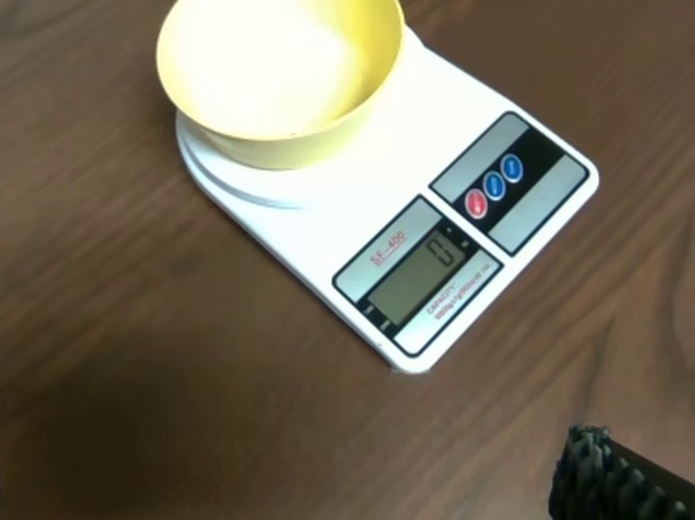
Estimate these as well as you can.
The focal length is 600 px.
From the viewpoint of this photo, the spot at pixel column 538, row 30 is 39.1 centimetres away.
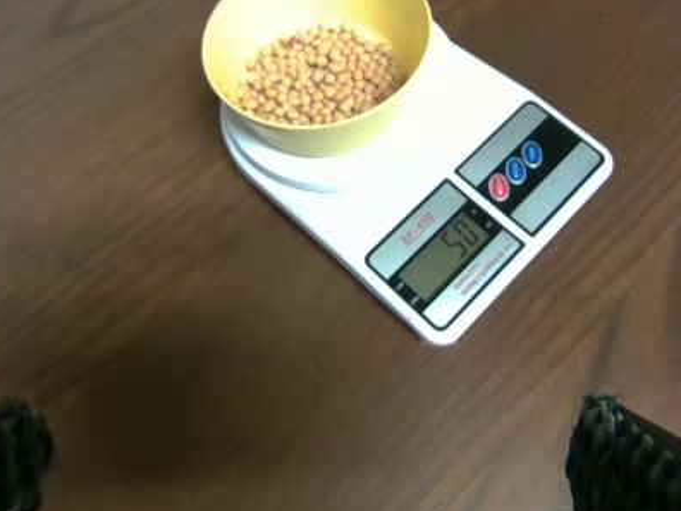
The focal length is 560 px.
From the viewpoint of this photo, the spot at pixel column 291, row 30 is 32.9 centimetres away.
